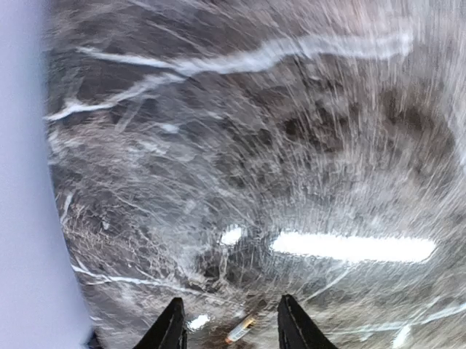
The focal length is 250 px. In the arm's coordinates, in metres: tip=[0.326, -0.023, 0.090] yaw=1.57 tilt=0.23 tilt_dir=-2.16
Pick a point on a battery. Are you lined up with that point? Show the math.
Battery: at (240, 331)
Spot straight below the gripper: (253, 225)
Offset right in the image ≈ -0.008 m
Offset up in the image ≈ -0.119 m
Image right, in the arm's axes = (cos(yaw), sin(yaw)) = (cos(1.57), sin(1.57)) = (0.001, 1.000)
Image up, in the arm's axes = (-sin(yaw), cos(yaw)) = (-1.000, 0.001)
Move = offset right · image right + offset up · image up = -0.008 · (0.001, 1.000) + (-0.119) · (-1.000, 0.001) = (0.119, -0.008) m
Target = tip + move = (0.326, -0.023) + (0.119, -0.008) = (0.445, -0.031) m
Length of the move = √(0.119² + (-0.008)²) = 0.119 m
Lined up (within 0.02 m)? 0.119 ≥ 0.02, so no
